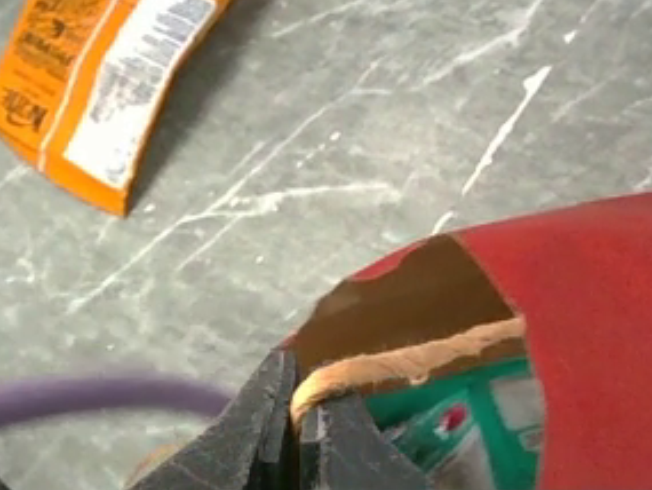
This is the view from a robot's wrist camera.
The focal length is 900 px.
The camera sees the orange chip bag at x=131, y=28 at a depth of 64.9 centimeters.
The distance from the camera to the spot at pixel x=204, y=317 is 60.0 centimeters.
The actual distance between the spot at pixel x=268, y=163 and the orange chip bag at x=131, y=28 is close to 14.3 centimeters.
From the lens, the spot at pixel x=268, y=163 is about 62.2 centimeters away.
The camera's distance to the spot at pixel x=493, y=127 comes out to 57.2 centimeters.
A straight line from the spot at pixel x=204, y=317 to the spot at pixel x=637, y=40 would be 32.8 centimeters long.
A straight line from the spot at pixel x=252, y=106 to the spot at pixel x=493, y=127 would be 17.5 centimeters long.
Seen from the camera, the spot at pixel x=197, y=321 lies at a depth of 60.1 centimeters.
